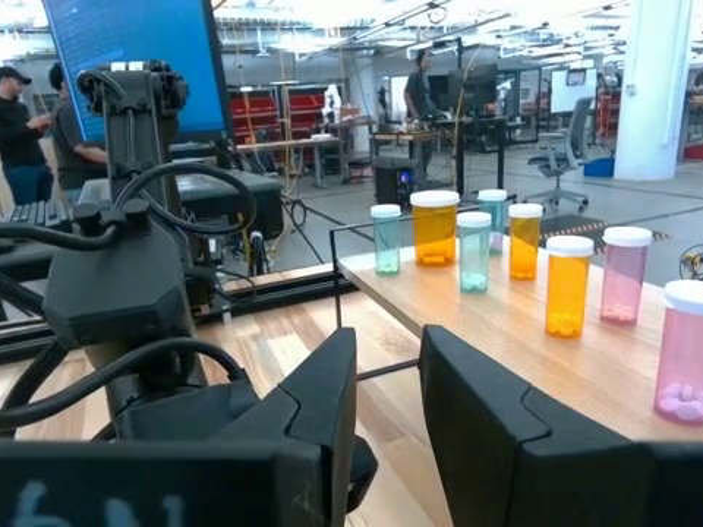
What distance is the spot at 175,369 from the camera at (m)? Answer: Looks like 0.25 m.
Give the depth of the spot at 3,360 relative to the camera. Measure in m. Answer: About 0.64 m.
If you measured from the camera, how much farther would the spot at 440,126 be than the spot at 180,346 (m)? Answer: Looks like 4.61 m.
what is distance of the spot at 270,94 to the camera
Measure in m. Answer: 4.81 m.
